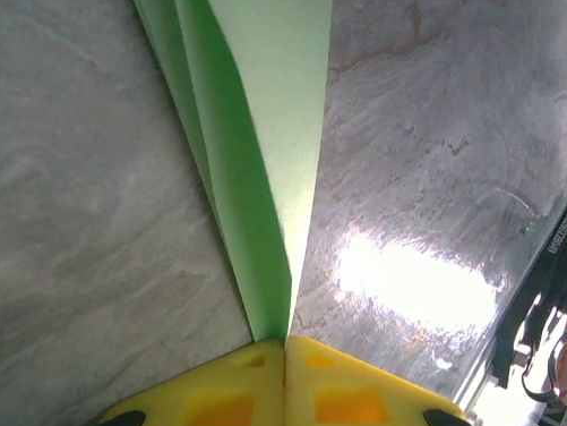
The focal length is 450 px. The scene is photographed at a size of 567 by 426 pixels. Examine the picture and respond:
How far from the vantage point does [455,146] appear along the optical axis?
136 mm

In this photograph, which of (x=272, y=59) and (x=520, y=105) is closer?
(x=272, y=59)

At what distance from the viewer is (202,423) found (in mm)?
70

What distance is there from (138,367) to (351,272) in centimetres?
5.8

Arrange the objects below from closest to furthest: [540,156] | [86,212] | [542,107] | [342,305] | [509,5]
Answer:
[86,212]
[342,305]
[509,5]
[542,107]
[540,156]

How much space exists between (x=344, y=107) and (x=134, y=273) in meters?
0.051

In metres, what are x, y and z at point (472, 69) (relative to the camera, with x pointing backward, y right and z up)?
(-0.128, 0.055, 0.042)

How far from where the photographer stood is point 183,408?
0.067 meters

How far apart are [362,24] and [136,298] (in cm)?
6.3

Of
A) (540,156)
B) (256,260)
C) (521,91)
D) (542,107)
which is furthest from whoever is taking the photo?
(540,156)

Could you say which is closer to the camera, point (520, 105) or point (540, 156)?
point (520, 105)

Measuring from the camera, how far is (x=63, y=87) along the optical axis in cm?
4.7

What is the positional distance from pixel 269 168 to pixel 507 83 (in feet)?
0.399

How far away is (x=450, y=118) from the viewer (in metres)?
0.127

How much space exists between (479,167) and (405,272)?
0.170ft

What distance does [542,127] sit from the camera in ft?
0.686

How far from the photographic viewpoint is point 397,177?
11.3 cm

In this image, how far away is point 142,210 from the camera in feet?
0.196

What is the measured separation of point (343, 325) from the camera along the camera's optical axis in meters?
0.115

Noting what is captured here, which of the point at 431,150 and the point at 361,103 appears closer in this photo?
the point at 361,103

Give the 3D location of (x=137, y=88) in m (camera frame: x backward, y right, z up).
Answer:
(-0.054, -0.018, 0.015)

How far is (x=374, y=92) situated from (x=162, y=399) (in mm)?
70

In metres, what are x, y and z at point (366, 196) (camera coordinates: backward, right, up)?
(-0.104, 0.019, 0.004)
